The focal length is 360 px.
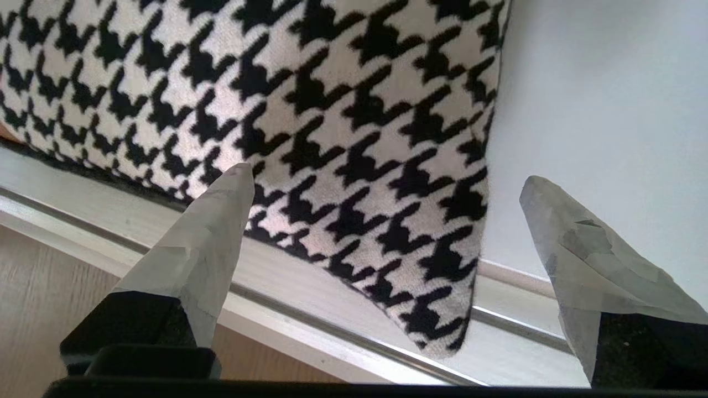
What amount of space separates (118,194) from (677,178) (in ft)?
1.264

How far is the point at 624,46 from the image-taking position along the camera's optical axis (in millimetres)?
186

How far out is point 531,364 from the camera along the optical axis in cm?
21.3

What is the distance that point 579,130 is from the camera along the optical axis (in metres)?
0.202

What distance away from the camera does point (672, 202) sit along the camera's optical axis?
19.1cm

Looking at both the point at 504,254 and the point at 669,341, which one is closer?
the point at 669,341

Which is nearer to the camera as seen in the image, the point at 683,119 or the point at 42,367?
the point at 683,119

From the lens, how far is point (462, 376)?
21.5 cm

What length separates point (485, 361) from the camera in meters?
0.218

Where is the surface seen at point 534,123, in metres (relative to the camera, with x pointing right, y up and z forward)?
(0.103, 0.045, 0.208)

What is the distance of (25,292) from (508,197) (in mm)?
521

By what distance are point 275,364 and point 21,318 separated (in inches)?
12.98

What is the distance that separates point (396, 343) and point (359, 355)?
0.025 metres

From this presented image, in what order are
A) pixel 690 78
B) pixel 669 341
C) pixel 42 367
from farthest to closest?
pixel 42 367, pixel 690 78, pixel 669 341

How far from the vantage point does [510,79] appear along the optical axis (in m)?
0.207

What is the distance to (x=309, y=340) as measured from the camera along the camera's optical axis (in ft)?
0.792

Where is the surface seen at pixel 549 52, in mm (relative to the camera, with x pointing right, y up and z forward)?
(107, 82, 198)

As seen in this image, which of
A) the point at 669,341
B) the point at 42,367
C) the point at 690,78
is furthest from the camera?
the point at 42,367

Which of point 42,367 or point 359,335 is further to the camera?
point 42,367

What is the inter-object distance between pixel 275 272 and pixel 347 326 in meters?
0.063

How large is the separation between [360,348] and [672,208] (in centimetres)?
19.4

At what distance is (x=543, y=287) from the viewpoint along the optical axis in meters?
0.214

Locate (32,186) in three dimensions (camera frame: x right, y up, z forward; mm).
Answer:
(-298, 13, 323)
